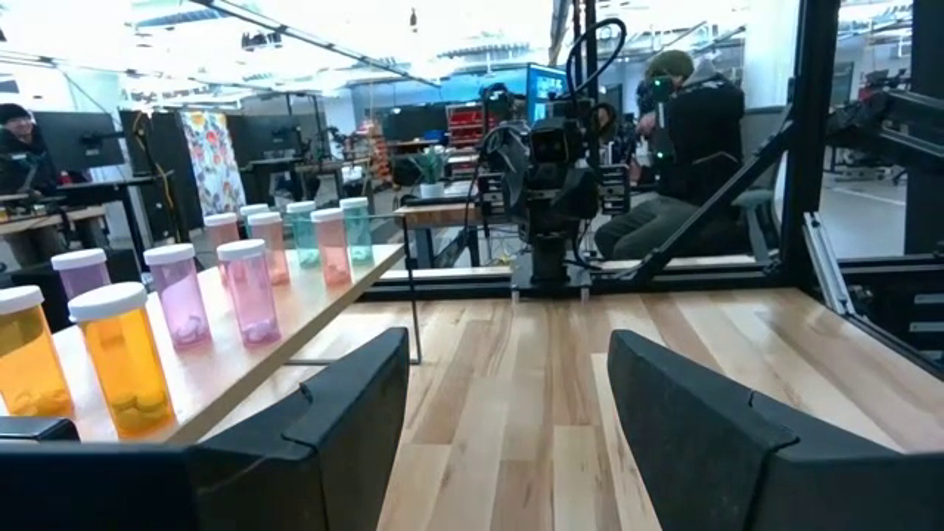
How far ahead of your fingertips is the white cap located at 109,301, counting only the way the gripper faces, in mm? Return JSON. -> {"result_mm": 77}
Is the pink bottle located at 168,260 within a radius of 100 mm around the gripper fingertips? Return JSON. -> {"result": false}
In order to align with the white cap located at 109,301, should the arm translate left or right? Return JSON. -> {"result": "left"}
